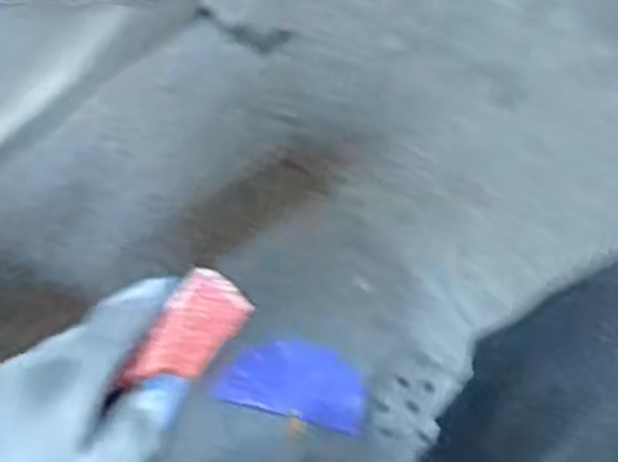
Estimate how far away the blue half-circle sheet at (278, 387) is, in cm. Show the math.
Opposite edges: (221, 372), (365, 411)
True size ≈ 14.4 cm
Size in the image = √((365 - 221)² + (411 - 372)²) = 149 px
Focal length ≈ 950 px
Distance = focal length · true size / size in the image = 950 · 14.4 / 149 = 91.8 cm
